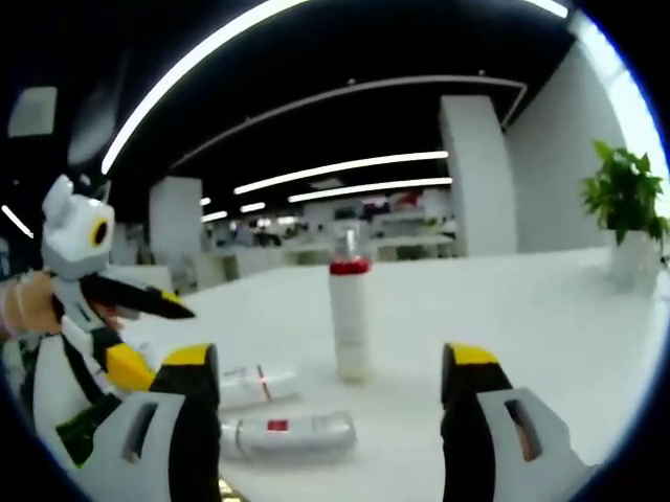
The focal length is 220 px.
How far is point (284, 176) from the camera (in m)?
4.705
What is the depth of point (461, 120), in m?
2.089
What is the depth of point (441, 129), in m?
2.688
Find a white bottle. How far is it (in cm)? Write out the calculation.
Position in the image: (350, 267)
Edges: (331, 304), (367, 304)
Apparent size = 367 - 331 = 36 px
Real size: about 3.4 cm
Distance from the camera = focal length * real size / apparent size = 220 * 3.4 / 36 = 20.8 cm
